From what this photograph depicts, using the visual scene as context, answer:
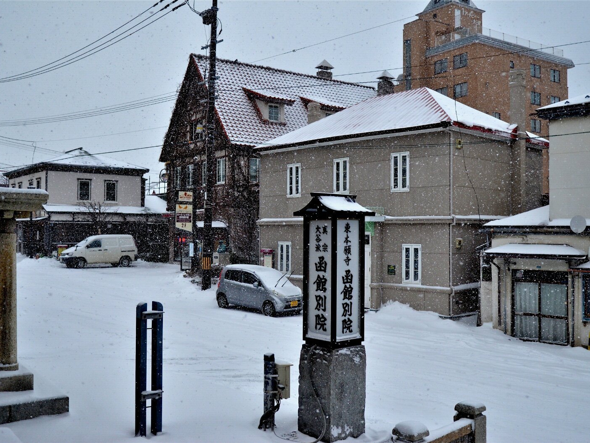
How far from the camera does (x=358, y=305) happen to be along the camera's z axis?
24.7ft

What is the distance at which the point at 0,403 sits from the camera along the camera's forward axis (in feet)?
23.4

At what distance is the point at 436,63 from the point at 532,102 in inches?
406

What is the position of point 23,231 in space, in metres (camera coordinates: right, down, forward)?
(-21.91, 0.77, 42.32)

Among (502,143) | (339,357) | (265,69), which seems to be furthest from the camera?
(265,69)

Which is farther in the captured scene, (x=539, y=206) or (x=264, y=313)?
(x=539, y=206)

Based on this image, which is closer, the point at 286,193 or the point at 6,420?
the point at 6,420

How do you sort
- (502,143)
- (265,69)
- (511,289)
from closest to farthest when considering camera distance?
(511,289) → (502,143) → (265,69)

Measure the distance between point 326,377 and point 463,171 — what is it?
1407 cm

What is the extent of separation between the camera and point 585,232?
1538 cm

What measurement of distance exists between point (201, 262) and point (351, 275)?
63.2 feet

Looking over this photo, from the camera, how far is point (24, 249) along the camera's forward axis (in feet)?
140

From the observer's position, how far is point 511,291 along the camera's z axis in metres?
16.8

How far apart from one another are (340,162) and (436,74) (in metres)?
37.0

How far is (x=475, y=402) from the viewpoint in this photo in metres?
7.53

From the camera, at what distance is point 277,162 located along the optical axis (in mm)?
24970

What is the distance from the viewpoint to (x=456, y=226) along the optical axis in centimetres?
1888

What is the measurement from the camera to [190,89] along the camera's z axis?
112 feet

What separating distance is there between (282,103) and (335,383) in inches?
1081

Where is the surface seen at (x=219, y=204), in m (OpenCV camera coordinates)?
(-4.48, -1.02, 31.30)

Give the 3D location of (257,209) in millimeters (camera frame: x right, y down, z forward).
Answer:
(-2185, -708, 30644)

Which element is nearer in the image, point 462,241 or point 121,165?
point 462,241

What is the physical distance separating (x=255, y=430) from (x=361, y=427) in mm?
1457
